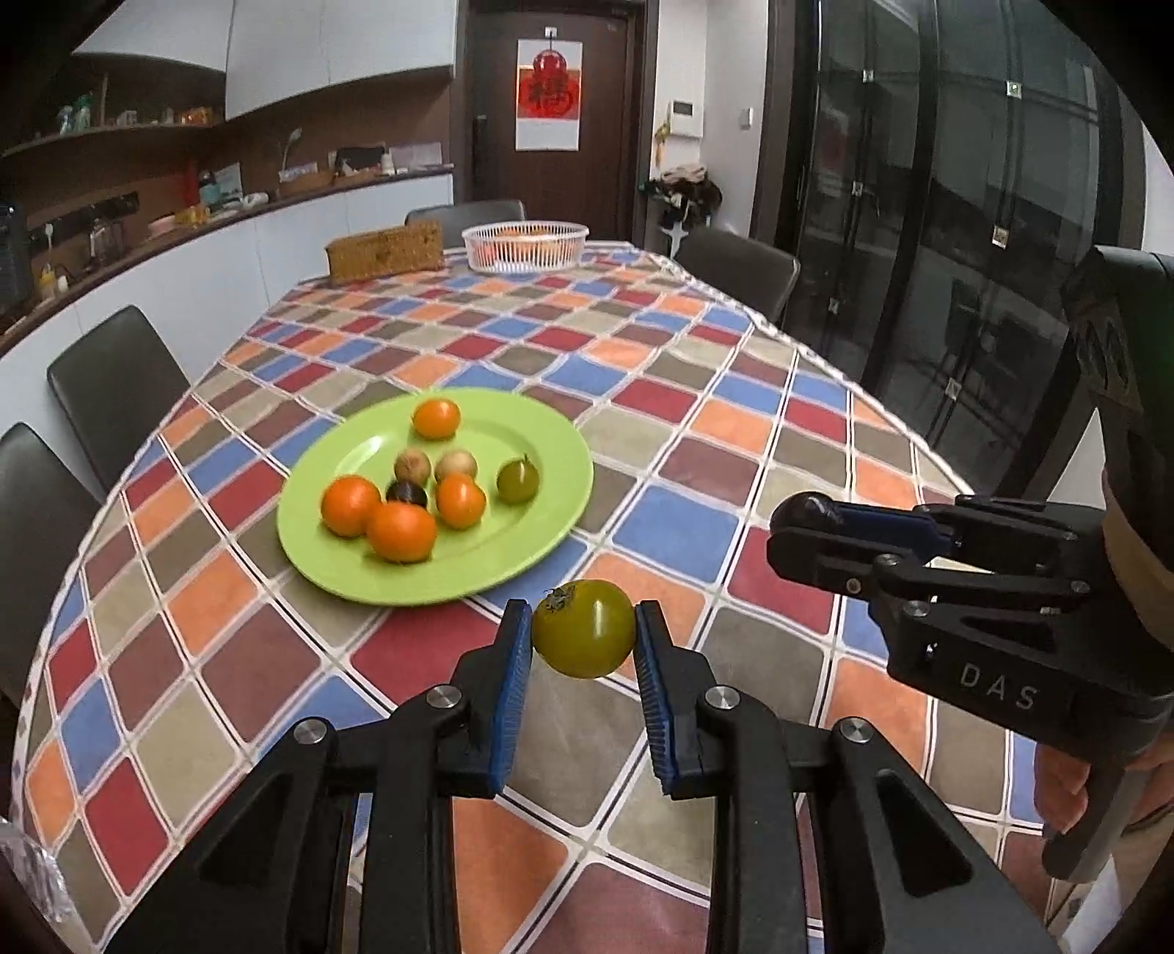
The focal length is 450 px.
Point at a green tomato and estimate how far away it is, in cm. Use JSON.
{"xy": [582, 627], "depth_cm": 10.7}
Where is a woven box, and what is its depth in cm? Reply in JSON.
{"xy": [386, 251], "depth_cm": 77.0}
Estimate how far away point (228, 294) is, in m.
1.119
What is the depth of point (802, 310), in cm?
164.3
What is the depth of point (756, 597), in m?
0.244
